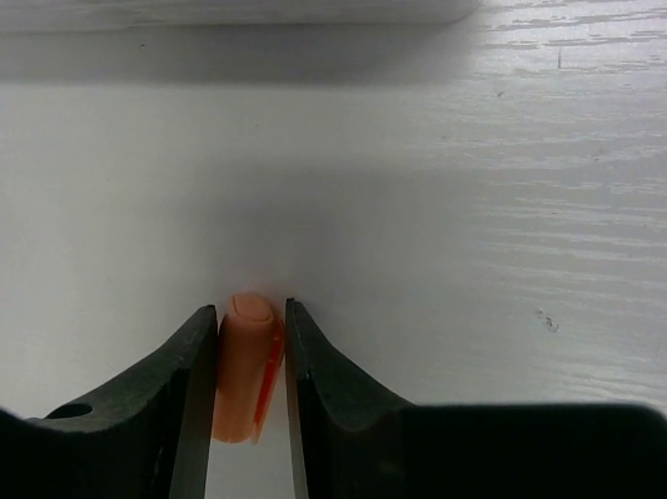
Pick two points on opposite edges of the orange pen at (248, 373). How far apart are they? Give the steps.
Physical size: about 4.6 cm
Endpoints: (244, 440), (254, 294)
Apparent size = sqrt((254 - 244)^2 + (440 - 294)^2) = 146 px
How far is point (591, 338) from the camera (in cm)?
12.9
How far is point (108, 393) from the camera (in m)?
0.082
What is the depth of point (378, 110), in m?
0.134
